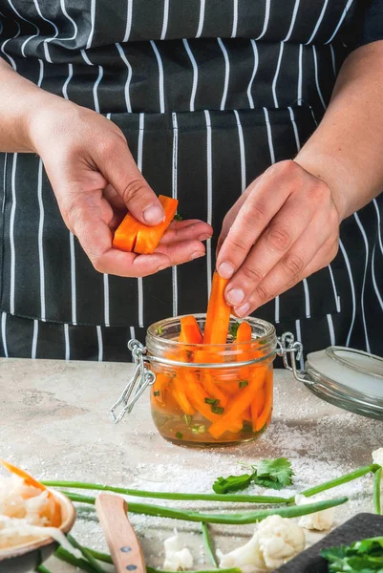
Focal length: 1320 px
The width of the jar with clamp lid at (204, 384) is 3.9 inches.
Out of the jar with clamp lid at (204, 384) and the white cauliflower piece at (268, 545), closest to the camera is the white cauliflower piece.
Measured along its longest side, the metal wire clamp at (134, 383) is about 2.5 inches.
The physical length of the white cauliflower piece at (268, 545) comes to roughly 2.2 inches.
